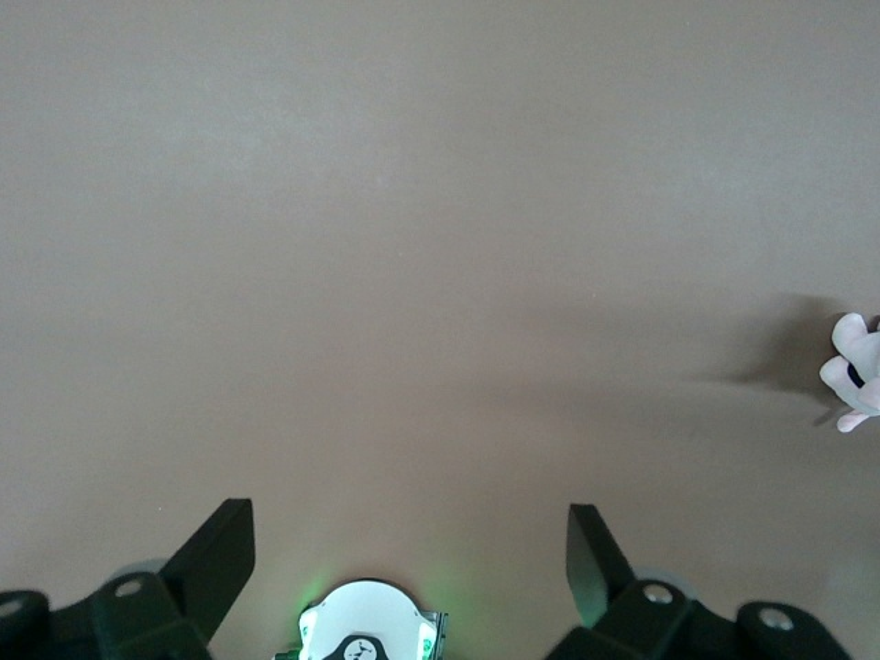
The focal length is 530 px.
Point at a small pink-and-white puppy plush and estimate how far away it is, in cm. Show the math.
Location: (850, 374)
Opposite edges: (849, 314), (849, 431)
Apparent size = 431 - 314 = 117 px
Real size ≈ 14.2 cm
Distance = focal length * real size / apparent size = 530 * 14.2 / 117 = 64.3 cm
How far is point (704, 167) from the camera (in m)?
0.59
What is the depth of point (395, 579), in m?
0.71
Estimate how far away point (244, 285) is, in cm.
62.2
